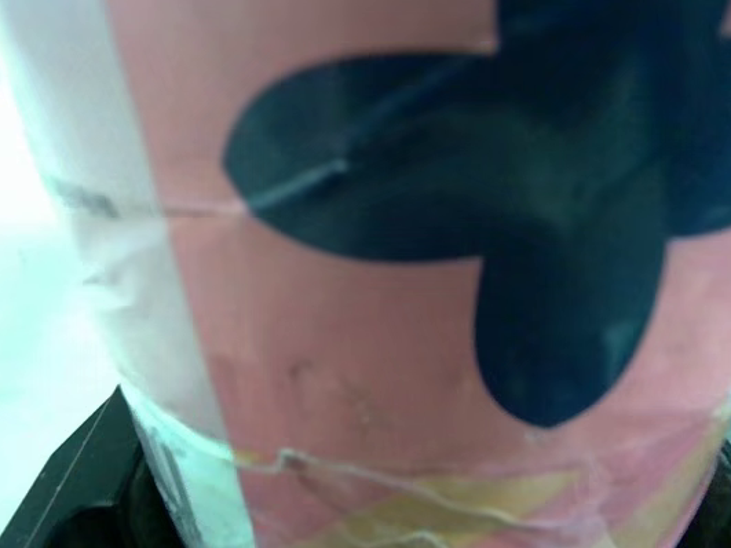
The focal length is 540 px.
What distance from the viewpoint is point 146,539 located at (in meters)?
0.06

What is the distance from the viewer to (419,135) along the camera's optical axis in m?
0.04

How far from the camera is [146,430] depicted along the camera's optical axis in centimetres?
6.0

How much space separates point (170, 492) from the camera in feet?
0.20

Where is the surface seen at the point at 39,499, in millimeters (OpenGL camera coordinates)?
(-36, -25, -60)

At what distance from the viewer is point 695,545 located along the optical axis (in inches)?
2.49

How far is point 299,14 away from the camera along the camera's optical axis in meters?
0.04

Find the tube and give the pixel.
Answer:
[452,298]

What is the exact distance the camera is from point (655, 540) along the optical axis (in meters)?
0.06

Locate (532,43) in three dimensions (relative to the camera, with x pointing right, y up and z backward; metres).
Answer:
(0.012, 0.017, -0.040)

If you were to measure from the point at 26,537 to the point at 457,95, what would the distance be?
61 millimetres

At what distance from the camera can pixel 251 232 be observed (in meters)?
0.05
